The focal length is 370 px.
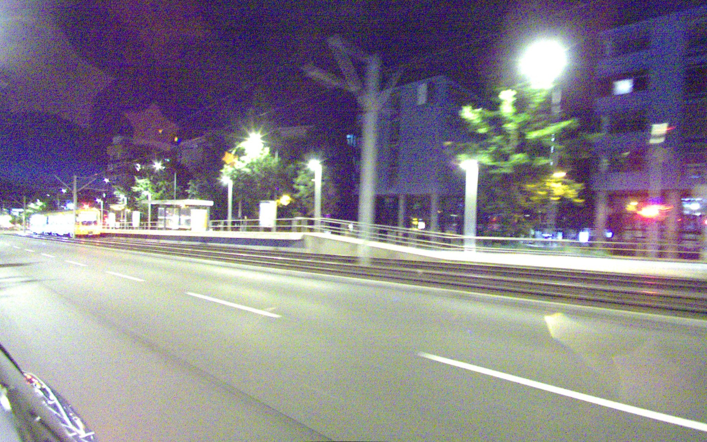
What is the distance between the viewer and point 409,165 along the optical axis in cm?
4789

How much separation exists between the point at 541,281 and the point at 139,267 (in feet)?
43.1

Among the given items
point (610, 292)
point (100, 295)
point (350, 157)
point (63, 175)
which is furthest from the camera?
point (350, 157)

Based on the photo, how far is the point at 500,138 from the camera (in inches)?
978

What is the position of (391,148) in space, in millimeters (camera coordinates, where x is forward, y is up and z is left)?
(50774, 9591, -6043)

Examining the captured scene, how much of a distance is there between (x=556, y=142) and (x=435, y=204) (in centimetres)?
2138

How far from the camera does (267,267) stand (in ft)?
42.8

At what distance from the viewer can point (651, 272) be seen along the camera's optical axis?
1135 cm

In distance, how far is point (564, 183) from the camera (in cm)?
2350

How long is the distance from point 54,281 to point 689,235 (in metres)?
46.1

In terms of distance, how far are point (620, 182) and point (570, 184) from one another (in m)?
13.2

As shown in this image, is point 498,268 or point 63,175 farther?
point 63,175

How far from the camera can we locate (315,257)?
61.4ft

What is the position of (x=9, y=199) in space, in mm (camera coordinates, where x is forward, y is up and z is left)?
(68850, 3786, 63473)

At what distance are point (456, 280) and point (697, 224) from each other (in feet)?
122

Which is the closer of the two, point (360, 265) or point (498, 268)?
point (498, 268)

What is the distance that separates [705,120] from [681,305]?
32036 millimetres

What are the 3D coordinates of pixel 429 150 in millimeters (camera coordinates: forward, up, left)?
(45710, 8316, -10191)

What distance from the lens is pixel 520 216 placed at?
25.7 meters

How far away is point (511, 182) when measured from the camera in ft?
87.5

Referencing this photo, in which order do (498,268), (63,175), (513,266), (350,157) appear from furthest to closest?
(350,157), (63,175), (513,266), (498,268)

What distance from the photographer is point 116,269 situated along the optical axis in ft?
43.7

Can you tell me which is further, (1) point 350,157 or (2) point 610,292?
(1) point 350,157
